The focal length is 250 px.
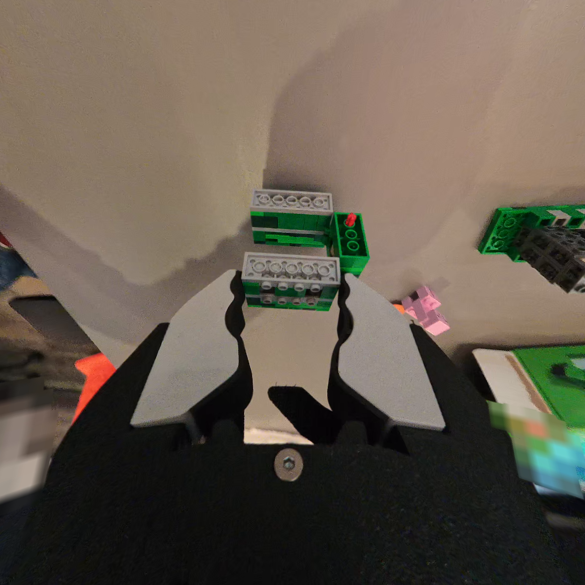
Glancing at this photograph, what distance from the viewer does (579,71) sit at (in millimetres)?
119

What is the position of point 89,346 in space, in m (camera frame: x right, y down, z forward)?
(-1.275, 0.334, 1.547)

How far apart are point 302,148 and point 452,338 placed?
229 mm

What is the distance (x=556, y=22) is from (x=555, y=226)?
99mm

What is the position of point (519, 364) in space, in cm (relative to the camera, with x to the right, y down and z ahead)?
(21.2, 6.7, 23.4)

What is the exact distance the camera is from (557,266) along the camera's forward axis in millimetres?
139

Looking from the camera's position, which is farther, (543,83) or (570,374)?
(570,374)

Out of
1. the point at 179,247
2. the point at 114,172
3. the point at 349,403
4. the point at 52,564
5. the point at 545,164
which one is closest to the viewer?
the point at 52,564

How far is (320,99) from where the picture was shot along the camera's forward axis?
0.439 ft

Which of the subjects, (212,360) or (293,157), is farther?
(293,157)

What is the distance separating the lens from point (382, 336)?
8.6cm

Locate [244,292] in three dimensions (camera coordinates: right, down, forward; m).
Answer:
(-0.025, 0.000, 0.130)

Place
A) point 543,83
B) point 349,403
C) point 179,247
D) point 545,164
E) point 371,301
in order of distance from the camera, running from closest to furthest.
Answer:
point 349,403 → point 371,301 → point 543,83 → point 545,164 → point 179,247

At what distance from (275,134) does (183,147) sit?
0.193ft

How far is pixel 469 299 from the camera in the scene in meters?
0.216

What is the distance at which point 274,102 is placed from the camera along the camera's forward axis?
13.7 centimetres

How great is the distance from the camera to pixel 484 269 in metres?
0.195

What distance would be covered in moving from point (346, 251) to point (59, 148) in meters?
0.196

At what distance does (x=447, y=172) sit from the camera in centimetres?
15.2

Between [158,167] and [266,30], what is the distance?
0.098m

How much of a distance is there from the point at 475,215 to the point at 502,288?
0.258ft

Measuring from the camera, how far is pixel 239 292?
0.404 feet

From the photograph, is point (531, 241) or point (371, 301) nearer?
point (371, 301)
